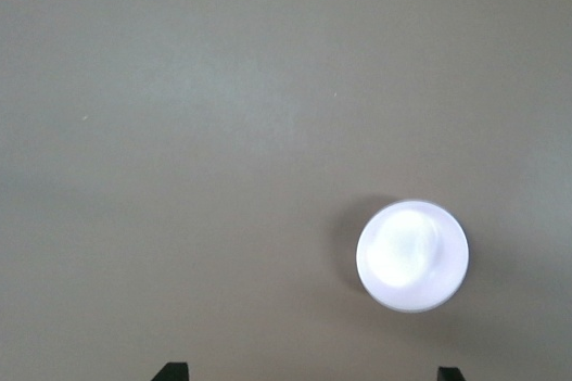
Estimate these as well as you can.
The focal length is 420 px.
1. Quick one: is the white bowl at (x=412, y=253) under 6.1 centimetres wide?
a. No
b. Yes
a
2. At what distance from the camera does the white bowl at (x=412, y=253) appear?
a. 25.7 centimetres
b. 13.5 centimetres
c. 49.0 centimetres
c
